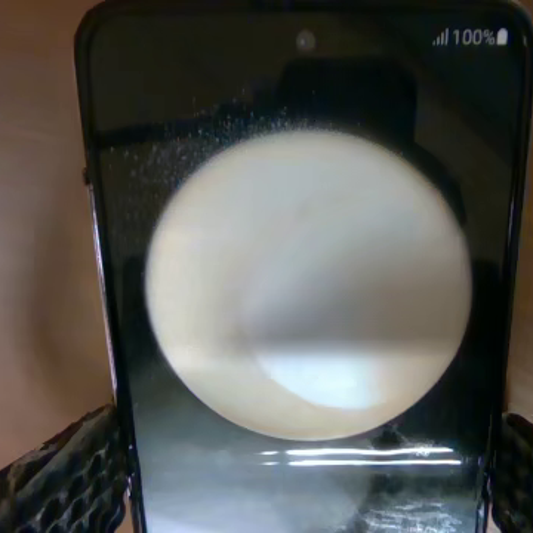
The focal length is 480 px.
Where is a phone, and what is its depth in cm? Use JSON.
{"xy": [401, 76], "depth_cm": 7.2}
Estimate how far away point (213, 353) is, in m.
0.08
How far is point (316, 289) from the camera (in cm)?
8.0
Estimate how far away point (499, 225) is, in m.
0.08
